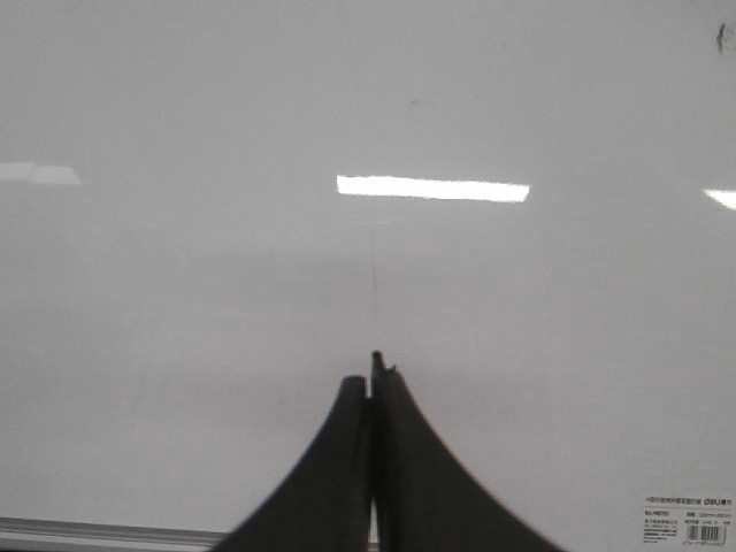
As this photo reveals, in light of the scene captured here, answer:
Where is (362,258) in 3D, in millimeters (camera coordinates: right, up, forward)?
(-5, 3, 303)

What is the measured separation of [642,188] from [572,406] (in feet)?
0.402

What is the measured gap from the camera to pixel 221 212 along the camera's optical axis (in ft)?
1.003

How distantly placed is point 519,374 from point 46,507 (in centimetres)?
26.8

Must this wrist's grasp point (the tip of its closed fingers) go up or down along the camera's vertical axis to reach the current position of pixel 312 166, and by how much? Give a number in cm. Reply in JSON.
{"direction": "up", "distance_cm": 8.5}

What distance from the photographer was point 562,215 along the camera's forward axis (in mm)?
303

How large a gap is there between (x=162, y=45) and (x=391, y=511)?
304mm

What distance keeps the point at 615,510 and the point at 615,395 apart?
6.0 centimetres

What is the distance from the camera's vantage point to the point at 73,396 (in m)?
0.308

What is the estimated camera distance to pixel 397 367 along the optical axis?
302 mm

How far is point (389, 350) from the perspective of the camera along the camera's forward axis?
0.302 metres

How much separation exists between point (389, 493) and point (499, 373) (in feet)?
0.773

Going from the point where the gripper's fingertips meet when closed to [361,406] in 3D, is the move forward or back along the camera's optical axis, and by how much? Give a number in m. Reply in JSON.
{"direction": "back", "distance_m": 0.020}

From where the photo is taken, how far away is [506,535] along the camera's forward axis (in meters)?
0.063

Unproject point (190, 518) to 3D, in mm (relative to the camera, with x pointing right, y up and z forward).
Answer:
(-98, -137, 307)

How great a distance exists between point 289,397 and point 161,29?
0.212 meters

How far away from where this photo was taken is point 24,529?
31.1 cm

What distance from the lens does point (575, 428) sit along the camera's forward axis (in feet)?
0.986

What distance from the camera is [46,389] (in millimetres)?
309

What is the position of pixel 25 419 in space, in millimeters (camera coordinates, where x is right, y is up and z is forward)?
(-189, -85, 310)

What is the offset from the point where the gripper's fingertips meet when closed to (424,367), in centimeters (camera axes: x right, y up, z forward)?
(2.7, -2.4, 18.4)

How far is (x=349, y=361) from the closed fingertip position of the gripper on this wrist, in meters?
0.187
